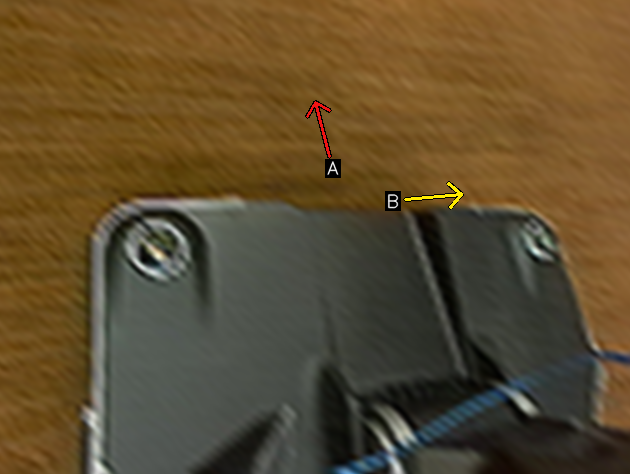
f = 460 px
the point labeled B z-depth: 77.9 cm
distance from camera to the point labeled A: 88.4 cm
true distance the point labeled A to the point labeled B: 33.0 cm
